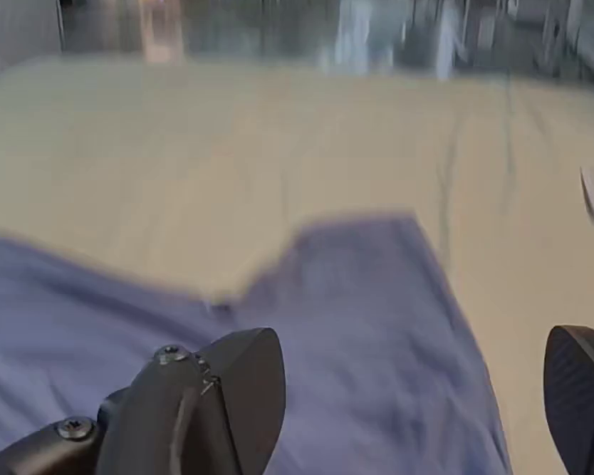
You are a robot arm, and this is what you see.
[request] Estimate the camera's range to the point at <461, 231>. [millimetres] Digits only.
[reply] 437
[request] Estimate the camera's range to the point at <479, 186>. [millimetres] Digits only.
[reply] 504
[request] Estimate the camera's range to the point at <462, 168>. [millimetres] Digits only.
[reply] 541
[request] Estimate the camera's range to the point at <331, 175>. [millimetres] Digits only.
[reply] 550
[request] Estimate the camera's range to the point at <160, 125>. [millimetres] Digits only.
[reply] 713
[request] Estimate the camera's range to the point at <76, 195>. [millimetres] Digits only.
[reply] 540
